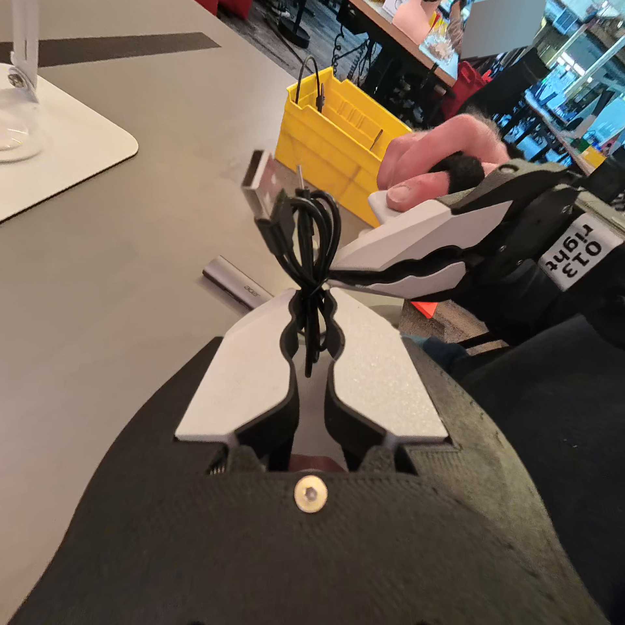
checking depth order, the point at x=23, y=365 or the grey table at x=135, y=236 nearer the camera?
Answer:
point at x=23, y=365
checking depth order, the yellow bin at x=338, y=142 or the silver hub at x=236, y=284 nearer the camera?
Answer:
silver hub
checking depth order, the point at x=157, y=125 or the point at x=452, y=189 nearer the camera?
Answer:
point at x=452, y=189
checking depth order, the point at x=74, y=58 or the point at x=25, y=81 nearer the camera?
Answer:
point at x=25, y=81
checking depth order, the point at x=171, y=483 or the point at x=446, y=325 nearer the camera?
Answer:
point at x=171, y=483
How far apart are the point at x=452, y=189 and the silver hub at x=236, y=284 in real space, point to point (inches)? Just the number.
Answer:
8.6
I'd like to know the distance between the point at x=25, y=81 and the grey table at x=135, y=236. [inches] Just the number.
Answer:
7.9
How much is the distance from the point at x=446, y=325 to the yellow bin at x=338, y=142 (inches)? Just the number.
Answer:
60.3
